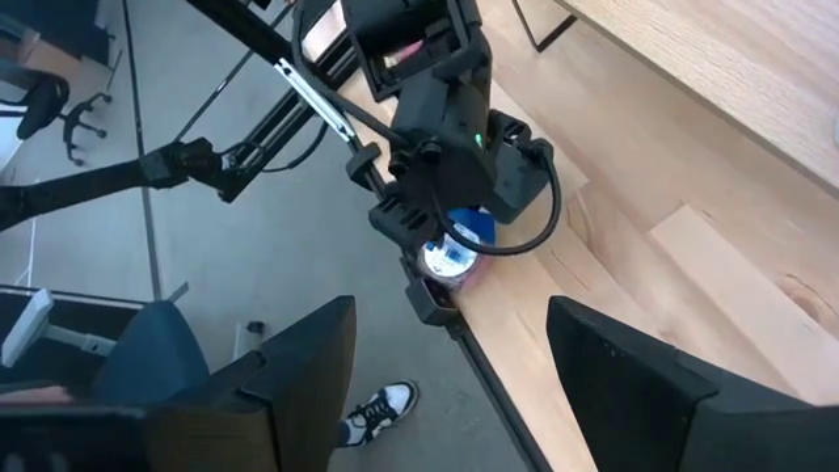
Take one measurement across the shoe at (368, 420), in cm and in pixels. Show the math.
Actual size ≈ 28.5 cm
Edge pixels: (341, 441), (415, 385)
Size in pixels = √((415 - 341)² + (441 - 385)²) = 93 px
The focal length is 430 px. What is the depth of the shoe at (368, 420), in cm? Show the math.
Depth = focal length · actual size / size in pixels = 430 · 28.5 / 93 = 131.8 cm
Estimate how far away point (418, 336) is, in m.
1.44
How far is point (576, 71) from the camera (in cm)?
48.3
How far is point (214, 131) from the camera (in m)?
2.59
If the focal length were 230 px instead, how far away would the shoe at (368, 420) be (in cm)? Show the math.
Depth = focal length · actual size / size in pixels = 230 · 28.5 / 93 = 70.5 cm
